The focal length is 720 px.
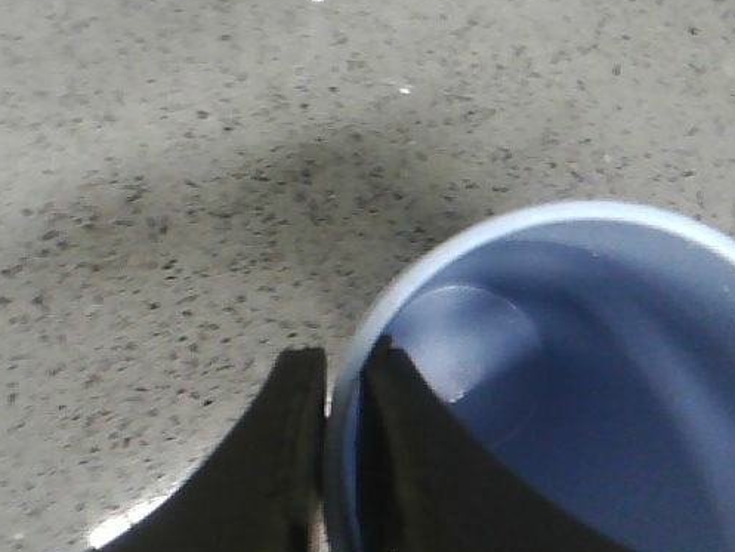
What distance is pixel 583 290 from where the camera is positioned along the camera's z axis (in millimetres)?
164

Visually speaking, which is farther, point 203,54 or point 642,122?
point 642,122

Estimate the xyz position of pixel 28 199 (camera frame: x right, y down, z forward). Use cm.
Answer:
(-10.0, -2.3, 21.2)

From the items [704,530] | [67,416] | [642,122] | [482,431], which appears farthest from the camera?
[642,122]

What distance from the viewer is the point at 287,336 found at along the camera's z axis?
8.79 inches

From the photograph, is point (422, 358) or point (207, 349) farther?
point (207, 349)

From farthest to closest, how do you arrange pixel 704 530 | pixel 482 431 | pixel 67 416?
pixel 67 416 > pixel 482 431 > pixel 704 530

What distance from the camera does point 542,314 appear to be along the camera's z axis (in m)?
0.187

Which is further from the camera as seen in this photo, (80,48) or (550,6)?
(550,6)

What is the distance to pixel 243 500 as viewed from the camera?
76 mm

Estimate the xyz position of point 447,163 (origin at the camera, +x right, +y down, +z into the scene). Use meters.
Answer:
(0.025, -0.036, 0.229)

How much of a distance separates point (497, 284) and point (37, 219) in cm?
13.5

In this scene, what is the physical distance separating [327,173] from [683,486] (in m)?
0.129

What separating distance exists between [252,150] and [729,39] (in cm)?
16.2

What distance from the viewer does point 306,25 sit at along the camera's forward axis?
0.729 ft

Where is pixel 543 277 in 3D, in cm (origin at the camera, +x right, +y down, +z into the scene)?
(4.0, 0.0, 16.9)

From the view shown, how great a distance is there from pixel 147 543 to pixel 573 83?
0.679ft

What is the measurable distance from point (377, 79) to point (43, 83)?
0.332 feet

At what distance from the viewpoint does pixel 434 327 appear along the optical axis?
19.5 cm

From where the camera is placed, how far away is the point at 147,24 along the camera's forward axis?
0.215 m

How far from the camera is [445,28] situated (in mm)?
228

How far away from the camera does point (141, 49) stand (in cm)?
21.5

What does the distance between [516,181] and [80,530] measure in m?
0.169
